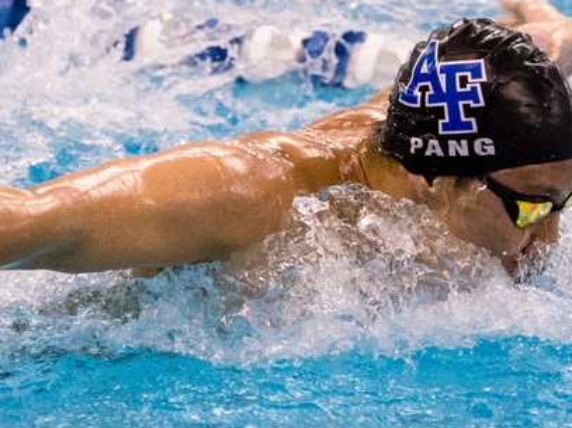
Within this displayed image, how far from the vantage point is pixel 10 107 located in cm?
874

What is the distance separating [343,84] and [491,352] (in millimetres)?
2761

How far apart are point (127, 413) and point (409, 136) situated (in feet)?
2.31

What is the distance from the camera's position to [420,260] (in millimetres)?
6412

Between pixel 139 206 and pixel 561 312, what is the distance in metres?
1.39

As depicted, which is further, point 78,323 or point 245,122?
point 245,122

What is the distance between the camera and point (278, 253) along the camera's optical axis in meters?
6.27

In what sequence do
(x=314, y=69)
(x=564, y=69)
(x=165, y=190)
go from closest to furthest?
1. (x=165, y=190)
2. (x=564, y=69)
3. (x=314, y=69)

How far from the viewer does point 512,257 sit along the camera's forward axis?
21.4 ft

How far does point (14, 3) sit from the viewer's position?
9.77 meters

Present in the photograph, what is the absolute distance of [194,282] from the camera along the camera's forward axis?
642cm

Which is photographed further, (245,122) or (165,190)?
(245,122)

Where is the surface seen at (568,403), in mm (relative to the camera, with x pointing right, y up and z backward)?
(506, -340, -6348)

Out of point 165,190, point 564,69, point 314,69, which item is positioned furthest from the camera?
point 314,69

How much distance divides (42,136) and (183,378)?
2083mm

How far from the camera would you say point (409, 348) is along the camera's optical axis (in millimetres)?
6656

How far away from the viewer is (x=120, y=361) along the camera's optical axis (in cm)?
656

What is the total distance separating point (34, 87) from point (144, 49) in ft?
1.85

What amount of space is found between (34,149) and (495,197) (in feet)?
7.91

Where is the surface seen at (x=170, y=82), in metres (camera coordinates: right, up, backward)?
(-0.30, 0.34, -9.16)

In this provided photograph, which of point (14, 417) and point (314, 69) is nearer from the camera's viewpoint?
point (14, 417)

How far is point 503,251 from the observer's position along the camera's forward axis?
21.1 feet

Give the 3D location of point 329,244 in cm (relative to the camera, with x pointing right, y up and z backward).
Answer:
(8, -6, -631)
